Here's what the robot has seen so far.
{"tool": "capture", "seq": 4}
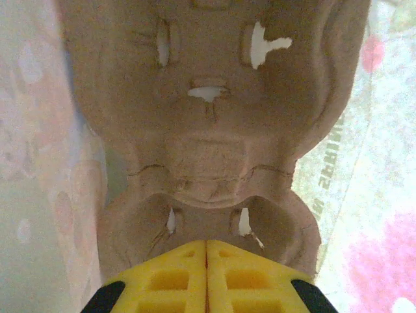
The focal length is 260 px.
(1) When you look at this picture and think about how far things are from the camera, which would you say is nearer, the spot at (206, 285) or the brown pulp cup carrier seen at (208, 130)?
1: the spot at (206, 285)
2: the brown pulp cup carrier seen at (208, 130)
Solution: 1
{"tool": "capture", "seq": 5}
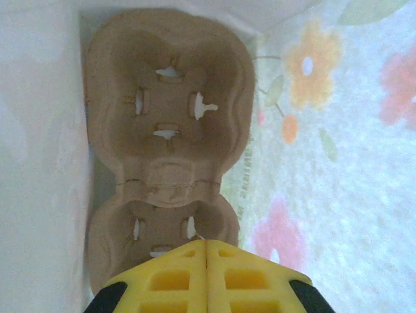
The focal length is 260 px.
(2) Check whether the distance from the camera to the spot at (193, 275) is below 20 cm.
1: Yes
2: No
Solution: 1
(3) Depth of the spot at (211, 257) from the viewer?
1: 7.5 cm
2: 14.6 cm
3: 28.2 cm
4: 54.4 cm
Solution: 1
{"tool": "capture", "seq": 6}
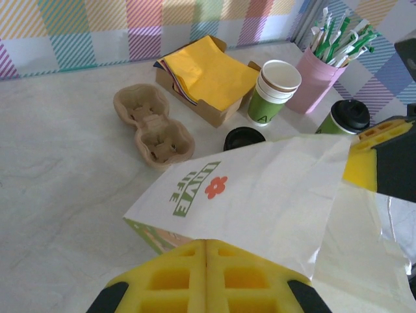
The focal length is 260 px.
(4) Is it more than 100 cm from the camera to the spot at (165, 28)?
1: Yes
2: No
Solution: 2
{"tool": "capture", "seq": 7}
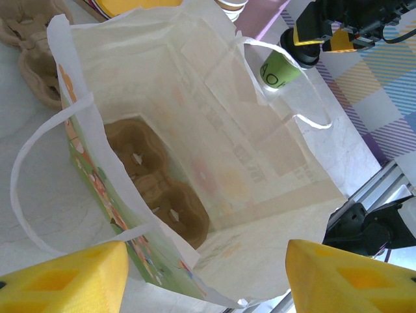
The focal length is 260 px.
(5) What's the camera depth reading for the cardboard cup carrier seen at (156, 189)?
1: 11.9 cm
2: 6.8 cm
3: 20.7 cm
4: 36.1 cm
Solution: 4
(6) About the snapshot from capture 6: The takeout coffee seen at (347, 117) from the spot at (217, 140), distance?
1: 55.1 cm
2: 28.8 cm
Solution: 2
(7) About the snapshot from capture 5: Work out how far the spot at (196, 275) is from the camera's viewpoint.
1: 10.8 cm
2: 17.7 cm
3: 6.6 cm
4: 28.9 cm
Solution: 3
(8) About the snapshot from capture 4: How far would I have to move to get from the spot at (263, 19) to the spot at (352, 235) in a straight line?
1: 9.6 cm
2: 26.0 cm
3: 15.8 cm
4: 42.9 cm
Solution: 3
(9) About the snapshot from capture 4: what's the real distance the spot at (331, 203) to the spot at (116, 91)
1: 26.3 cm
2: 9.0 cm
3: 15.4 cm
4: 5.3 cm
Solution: 3
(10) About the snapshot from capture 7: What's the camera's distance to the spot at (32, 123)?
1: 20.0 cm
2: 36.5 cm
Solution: 2
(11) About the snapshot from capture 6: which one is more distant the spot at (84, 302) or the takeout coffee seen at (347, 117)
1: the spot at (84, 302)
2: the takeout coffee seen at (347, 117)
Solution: 2
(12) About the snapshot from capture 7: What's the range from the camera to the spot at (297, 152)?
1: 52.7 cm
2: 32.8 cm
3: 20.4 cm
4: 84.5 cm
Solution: 3
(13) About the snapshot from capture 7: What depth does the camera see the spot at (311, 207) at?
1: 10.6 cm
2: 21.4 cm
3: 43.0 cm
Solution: 2
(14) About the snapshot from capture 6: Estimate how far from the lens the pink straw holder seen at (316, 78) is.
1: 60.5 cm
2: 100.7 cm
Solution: 1
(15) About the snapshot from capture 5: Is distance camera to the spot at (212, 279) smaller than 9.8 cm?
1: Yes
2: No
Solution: 1
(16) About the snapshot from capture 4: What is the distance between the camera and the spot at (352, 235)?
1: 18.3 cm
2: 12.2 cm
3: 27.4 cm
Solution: 1
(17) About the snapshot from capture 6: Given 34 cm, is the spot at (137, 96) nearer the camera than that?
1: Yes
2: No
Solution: 2
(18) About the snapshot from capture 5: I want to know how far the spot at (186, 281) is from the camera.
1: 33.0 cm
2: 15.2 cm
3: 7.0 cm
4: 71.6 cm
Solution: 3
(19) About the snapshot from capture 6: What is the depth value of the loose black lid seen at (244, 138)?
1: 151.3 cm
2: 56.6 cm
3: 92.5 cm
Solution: 2
